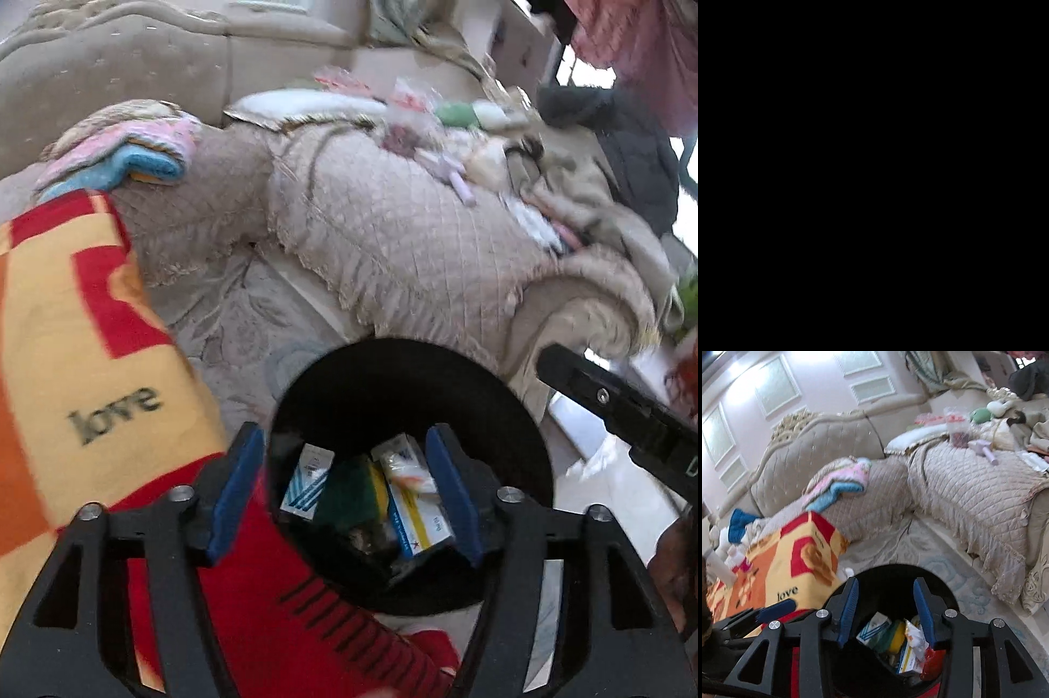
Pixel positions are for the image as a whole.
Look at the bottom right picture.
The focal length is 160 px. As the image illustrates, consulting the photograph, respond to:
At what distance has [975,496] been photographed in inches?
20.39

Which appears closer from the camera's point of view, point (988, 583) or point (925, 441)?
point (988, 583)

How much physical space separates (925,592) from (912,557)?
0.821 m

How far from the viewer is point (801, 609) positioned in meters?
0.223

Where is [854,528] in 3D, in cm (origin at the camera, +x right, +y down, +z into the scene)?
(-14.2, 2.6, 113.1)

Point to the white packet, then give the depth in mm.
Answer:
(915,638), 214 mm

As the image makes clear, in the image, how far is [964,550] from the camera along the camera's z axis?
2.489 feet

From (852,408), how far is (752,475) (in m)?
1.359

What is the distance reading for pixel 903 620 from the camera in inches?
10.27

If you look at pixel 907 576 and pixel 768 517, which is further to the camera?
pixel 768 517

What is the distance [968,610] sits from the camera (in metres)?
0.513

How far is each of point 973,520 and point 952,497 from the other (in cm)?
16.4

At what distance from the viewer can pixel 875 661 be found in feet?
0.740

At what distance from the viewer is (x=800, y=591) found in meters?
0.255

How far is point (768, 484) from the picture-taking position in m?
1.425

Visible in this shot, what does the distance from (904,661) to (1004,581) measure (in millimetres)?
465

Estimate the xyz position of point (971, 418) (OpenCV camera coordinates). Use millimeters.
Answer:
(590, -694, 757)

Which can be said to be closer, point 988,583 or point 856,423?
point 988,583
